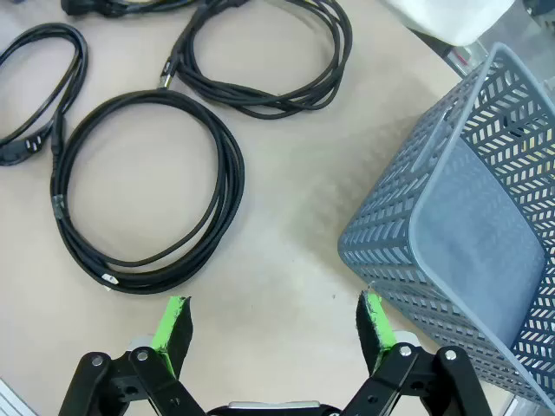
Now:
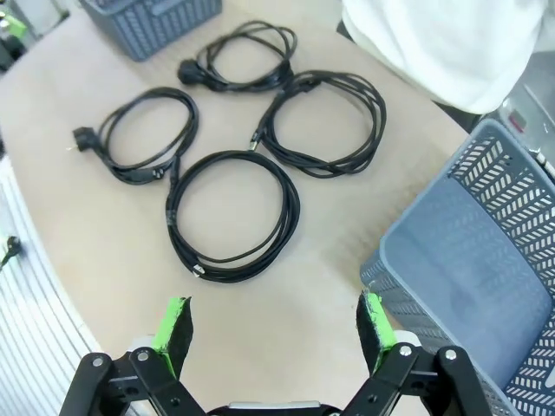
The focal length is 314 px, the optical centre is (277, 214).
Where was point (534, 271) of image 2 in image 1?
[528, 222]
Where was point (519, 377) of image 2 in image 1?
[522, 342]
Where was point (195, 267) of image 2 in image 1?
[104, 277]
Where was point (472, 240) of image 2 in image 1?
[465, 190]
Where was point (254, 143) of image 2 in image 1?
[166, 77]
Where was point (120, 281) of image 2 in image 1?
[16, 308]
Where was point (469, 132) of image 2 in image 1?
[444, 57]
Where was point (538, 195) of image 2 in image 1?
[548, 140]
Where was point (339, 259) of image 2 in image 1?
[308, 234]
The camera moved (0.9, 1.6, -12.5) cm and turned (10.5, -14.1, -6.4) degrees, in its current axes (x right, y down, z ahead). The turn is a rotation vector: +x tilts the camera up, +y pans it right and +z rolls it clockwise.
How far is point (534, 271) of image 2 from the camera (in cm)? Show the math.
Match in image 1: (528, 222)
Lens distortion: too large to triangulate
Estimated depth ≈ 34.3 cm
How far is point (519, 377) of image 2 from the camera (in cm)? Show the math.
Match in image 1: (522, 342)
Lens distortion: too large to triangulate
Estimated depth ≈ 28.5 cm
